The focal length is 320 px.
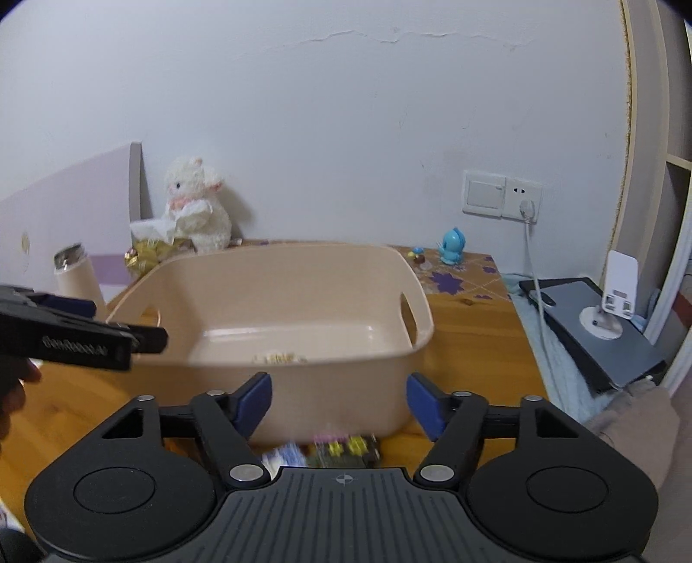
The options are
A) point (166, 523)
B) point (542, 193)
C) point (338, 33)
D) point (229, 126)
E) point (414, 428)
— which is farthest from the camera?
point (229, 126)

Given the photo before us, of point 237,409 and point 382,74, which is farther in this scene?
point 382,74

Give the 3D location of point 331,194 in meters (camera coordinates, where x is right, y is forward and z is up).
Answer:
(-0.023, 0.651, 0.229)

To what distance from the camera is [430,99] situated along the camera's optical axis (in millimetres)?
510

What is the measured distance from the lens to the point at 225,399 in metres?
0.10

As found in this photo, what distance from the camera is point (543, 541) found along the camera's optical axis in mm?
34

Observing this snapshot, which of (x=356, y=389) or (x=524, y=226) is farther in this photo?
(x=524, y=226)

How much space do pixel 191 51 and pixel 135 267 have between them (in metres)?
0.51

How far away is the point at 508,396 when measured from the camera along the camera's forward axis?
0.32 meters

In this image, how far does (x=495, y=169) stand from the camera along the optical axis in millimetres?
556

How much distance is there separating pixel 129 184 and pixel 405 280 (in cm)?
73.3

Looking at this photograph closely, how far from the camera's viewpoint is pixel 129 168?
63.1 cm

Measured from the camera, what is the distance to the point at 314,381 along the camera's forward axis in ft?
0.71

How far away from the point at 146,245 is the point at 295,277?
399mm

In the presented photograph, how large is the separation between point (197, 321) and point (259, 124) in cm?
44.2

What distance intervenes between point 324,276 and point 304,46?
489 millimetres

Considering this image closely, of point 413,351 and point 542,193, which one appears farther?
point 542,193

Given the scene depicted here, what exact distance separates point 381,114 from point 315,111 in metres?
0.13

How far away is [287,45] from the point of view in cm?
49.1

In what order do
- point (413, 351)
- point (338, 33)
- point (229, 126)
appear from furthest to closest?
1. point (229, 126)
2. point (338, 33)
3. point (413, 351)

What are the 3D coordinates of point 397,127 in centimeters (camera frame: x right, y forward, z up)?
(10.6, 55.3, 34.2)

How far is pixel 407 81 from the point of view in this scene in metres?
0.50

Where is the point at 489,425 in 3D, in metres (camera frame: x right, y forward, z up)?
(0.042, 0.082, -0.035)
